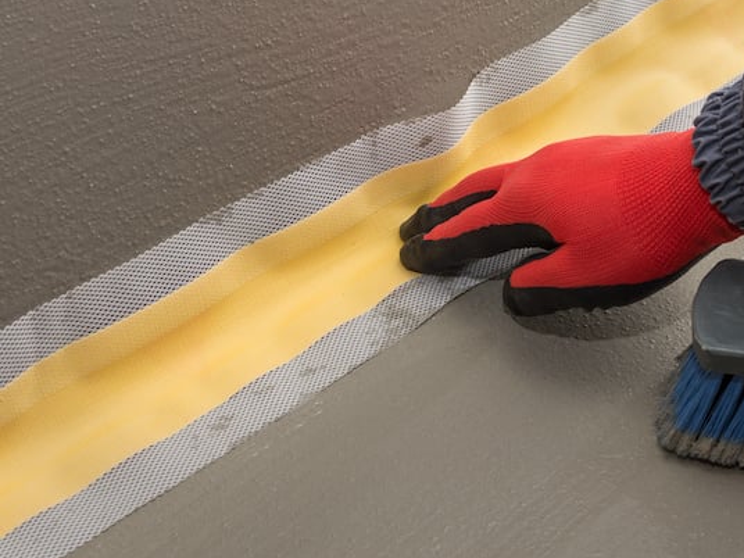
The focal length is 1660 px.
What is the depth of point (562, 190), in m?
0.99
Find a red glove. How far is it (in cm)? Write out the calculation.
Location: (575, 221)
Edges: (406, 240), (714, 207)
Size in the image = sqrt((714 - 406)**2 + (240 - 207)**2) = 310 px
Actual size ~ 18.5 cm
Depth = focal length * actual size / size in the image = 1660 * 18.5 / 310 = 99.1 cm
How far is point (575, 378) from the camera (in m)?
1.02
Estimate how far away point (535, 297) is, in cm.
101.2
